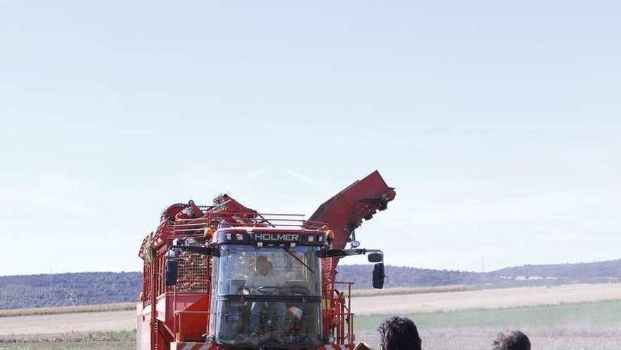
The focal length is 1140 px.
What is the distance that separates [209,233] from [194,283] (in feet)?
3.56

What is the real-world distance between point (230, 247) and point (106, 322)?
2467 inches

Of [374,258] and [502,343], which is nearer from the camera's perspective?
[502,343]

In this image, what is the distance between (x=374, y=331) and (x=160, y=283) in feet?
102

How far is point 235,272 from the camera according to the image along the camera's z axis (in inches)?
616

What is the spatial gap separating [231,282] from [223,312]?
1.40ft

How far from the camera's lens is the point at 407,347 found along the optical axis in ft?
23.4

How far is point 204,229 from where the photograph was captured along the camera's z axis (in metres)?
17.6

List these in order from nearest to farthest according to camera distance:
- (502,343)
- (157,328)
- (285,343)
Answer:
(502,343)
(285,343)
(157,328)

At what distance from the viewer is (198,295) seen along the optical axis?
666 inches

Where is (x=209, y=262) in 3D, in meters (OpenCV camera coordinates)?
(-1.51, 1.30, 17.06)

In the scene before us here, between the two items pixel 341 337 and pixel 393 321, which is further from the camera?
pixel 341 337

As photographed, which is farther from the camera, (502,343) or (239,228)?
(239,228)

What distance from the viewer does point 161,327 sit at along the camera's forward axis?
59.4ft

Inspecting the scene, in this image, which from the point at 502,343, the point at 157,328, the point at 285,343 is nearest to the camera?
the point at 502,343

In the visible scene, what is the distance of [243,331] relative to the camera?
1552cm

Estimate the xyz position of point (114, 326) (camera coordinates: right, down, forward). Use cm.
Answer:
(-1224, 944, 7156)

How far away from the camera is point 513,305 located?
253ft

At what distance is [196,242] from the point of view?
17.6 meters

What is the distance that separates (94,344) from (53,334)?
17.4m

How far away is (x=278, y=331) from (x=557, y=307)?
191 ft

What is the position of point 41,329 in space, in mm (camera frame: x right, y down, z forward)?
(-17415, 9951, 74062)

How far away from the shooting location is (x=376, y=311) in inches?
2911
